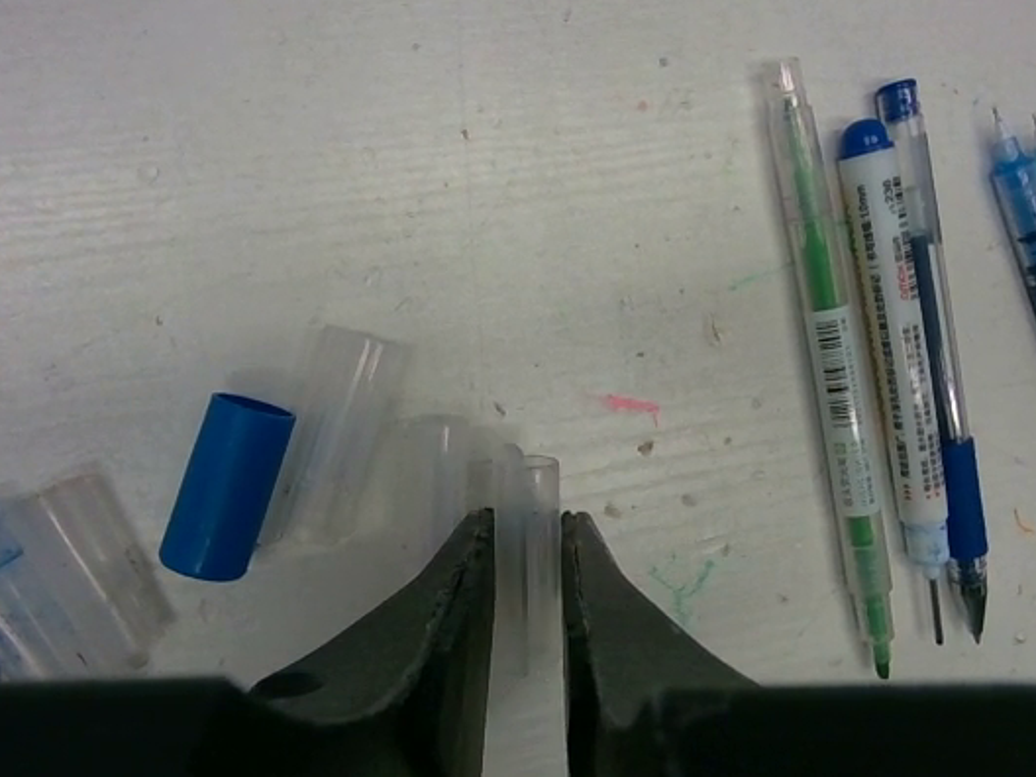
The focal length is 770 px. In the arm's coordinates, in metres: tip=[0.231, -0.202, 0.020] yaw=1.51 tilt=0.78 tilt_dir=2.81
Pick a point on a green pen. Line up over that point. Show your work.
Green pen: pixel (834, 338)
Where the gripper would land: (529, 514)
Offset right in the picture ≈ 0.066 m
Offset up in the picture ≈ 0.036 m
Picture right, in the arm's axes = (cos(yaw), sin(yaw)) = (cos(1.51), sin(1.51)) = (0.061, 0.998)
Picture up, in the arm's axes = (-sin(yaw), cos(yaw)) = (-0.998, 0.061)
Move = offset right * picture right + offset up * picture up = 0.066 * (0.061, 0.998) + 0.036 * (-0.998, 0.061) = (-0.032, 0.068) m
New position = tip + move = (0.231, -0.202) + (-0.032, 0.068) = (0.199, -0.134) m
Length of the move = sqrt((-0.032)^2 + 0.068^2) = 0.075 m
Lined up to begin with (within 0.02 m)? 0.075 >= 0.02, so no
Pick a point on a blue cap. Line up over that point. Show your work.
Blue cap: pixel (242, 444)
Where the gripper would land: (529, 514)
Offset right in the picture ≈ -0.052 m
Offset up in the picture ≈ 0.019 m
Picture right, in the arm's axes = (cos(yaw), sin(yaw)) = (cos(1.51), sin(1.51)) = (0.061, 0.998)
Picture up, in the arm's axes = (-sin(yaw), cos(yaw)) = (-0.998, 0.061)
Move = offset right * picture right + offset up * picture up = -0.052 * (0.061, 0.998) + 0.019 * (-0.998, 0.061) = (-0.022, -0.051) m
New position = tip + move = (0.231, -0.202) + (-0.022, -0.051) = (0.209, -0.253) m
Length of the move = sqrt((-0.022)^2 + (-0.051)^2) = 0.056 m
Lined up to begin with (within 0.02 m)? 0.056 >= 0.02, so no
